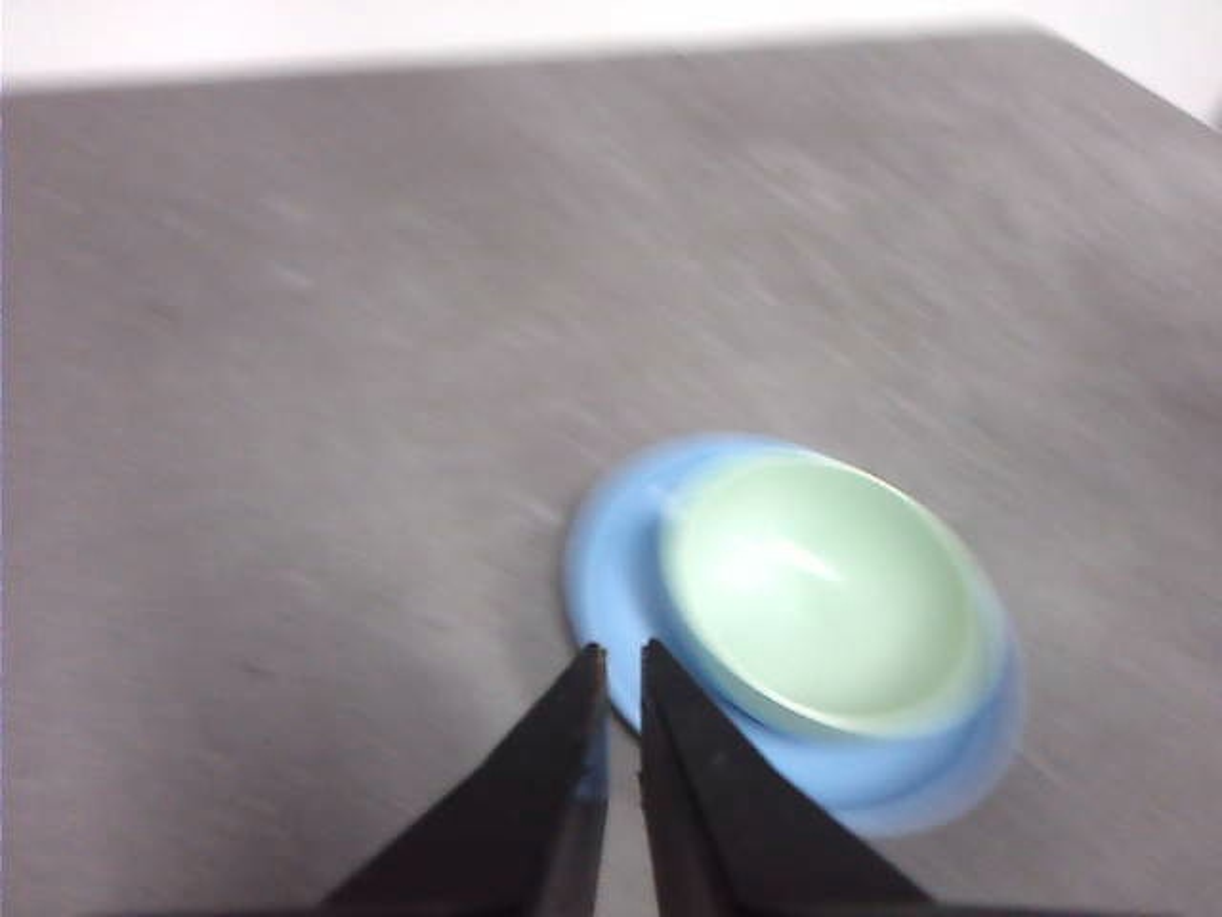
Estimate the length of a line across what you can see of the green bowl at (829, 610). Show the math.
Physical span ≈ 14.1 cm
Edges: (671, 593), (976, 593)
Span in the image = 976 - 671 = 305 px
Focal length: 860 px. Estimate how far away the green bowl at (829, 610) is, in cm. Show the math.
Depth = focal length * physical span / span in the image = 860 * 14.1 / 305 = 39.8 cm
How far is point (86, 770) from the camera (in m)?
0.33
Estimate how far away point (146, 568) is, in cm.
39.1
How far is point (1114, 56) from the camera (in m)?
1.08
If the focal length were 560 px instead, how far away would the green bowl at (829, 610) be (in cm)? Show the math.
Depth = focal length * physical span / span in the image = 560 * 14.1 / 305 = 25.9 cm
